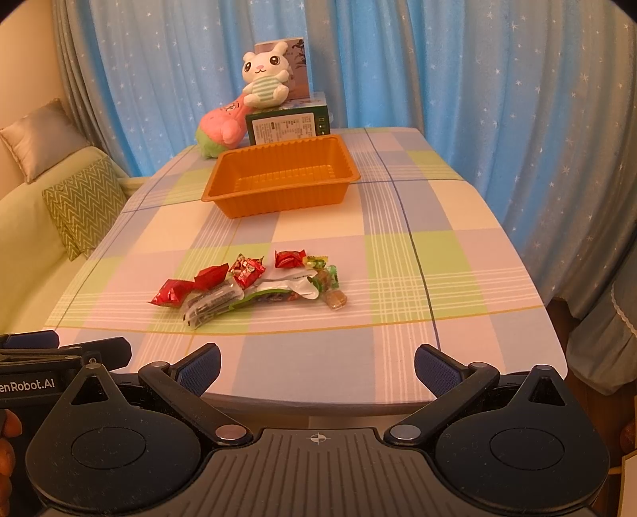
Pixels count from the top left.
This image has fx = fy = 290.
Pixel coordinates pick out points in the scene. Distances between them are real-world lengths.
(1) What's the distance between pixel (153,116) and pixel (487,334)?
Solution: 1535mm
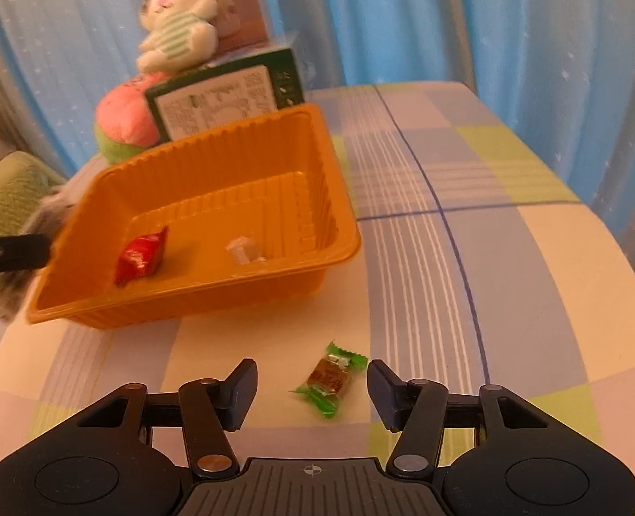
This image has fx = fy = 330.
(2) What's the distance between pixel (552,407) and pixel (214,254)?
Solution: 286mm
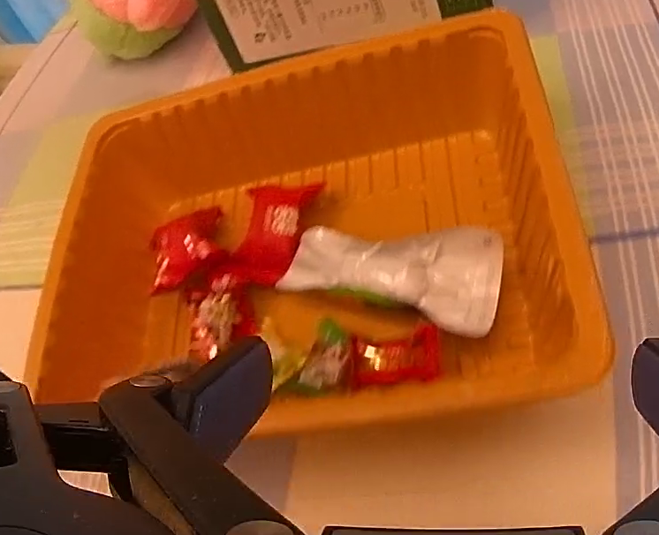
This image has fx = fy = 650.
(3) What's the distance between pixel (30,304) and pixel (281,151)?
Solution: 214mm
